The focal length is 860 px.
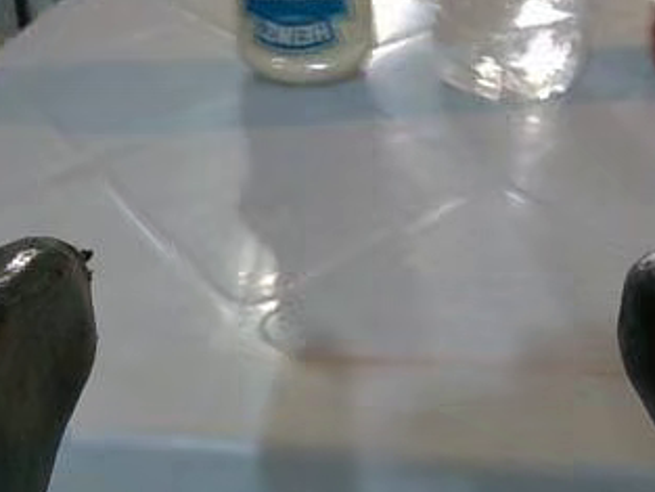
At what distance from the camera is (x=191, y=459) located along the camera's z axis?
18.8cm

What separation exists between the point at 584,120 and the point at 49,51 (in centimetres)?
24.8

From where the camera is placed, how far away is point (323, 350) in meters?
0.214

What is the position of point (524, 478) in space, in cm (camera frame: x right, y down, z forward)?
(4.2, 4.9, 18.1)

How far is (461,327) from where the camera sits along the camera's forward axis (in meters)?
0.220

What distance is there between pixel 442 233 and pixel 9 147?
168mm

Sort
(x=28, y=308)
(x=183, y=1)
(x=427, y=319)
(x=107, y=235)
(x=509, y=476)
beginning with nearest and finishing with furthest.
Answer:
(x=28, y=308) < (x=509, y=476) < (x=427, y=319) < (x=107, y=235) < (x=183, y=1)

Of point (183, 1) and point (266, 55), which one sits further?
point (183, 1)

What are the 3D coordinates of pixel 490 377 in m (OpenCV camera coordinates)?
(0.039, 0.032, 0.205)

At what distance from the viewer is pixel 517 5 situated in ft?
1.013

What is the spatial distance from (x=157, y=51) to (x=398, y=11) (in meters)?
0.121

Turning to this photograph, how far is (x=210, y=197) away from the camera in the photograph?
0.915ft

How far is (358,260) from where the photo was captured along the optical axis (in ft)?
0.808

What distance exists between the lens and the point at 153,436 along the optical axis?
19.2 centimetres

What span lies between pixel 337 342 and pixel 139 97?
0.178 m

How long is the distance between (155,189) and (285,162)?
0.152 ft

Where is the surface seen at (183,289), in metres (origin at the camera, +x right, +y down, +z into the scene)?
(-0.041, 0.012, 0.236)

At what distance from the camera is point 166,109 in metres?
0.339

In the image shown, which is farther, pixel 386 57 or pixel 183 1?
pixel 183 1

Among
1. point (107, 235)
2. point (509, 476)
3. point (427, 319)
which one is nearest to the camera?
point (509, 476)

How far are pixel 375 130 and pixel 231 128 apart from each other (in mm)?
55

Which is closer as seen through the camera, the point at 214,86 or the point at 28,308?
the point at 28,308

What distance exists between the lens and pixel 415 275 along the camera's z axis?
9.43 inches
